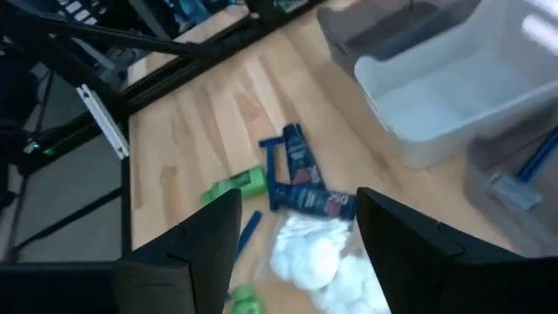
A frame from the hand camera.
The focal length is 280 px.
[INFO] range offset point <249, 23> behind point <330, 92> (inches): 6
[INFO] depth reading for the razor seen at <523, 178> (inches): 11
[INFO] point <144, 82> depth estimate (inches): 24
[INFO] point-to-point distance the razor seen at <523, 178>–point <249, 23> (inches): 21
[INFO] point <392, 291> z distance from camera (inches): 3
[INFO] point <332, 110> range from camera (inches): 17
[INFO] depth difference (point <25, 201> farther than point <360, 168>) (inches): 69
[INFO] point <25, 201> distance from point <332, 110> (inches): 104
